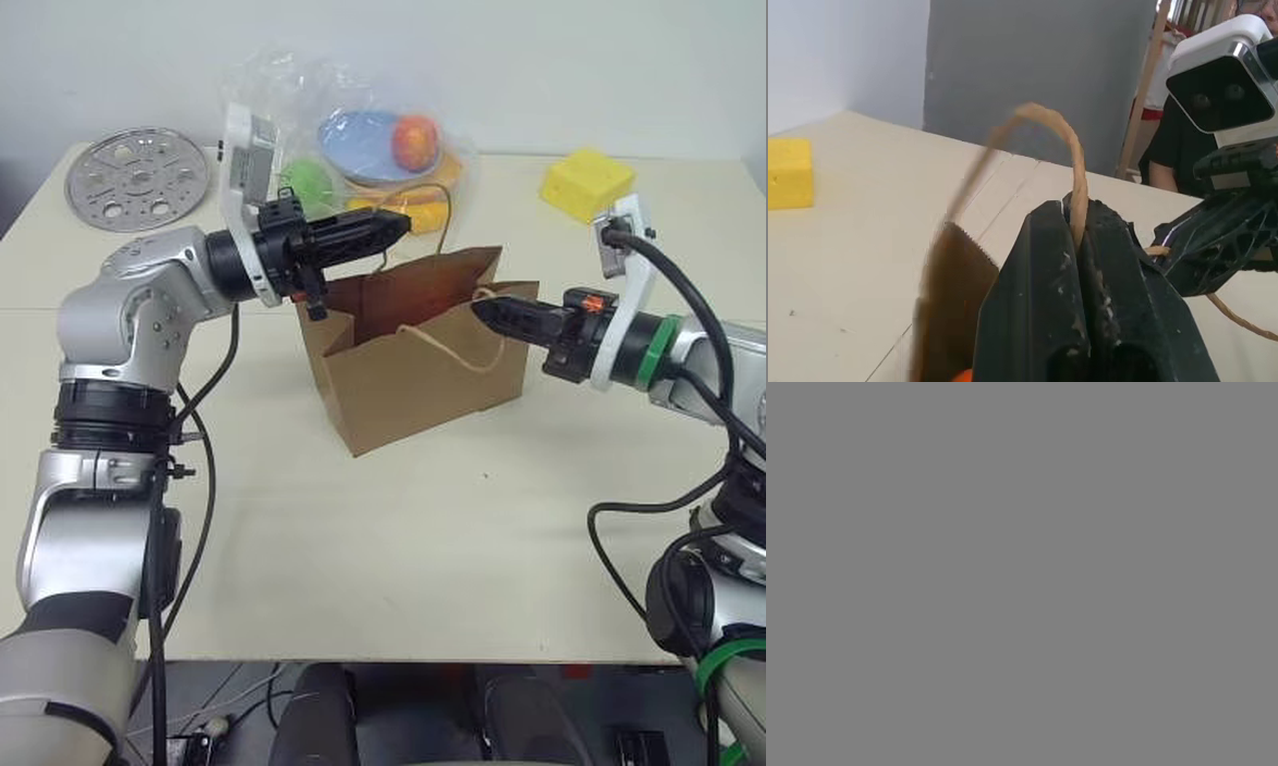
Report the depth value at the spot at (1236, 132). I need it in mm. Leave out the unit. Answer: 186
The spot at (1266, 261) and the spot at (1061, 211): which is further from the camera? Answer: spot at (1266, 261)
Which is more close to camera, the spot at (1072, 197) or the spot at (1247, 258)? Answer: spot at (1072, 197)
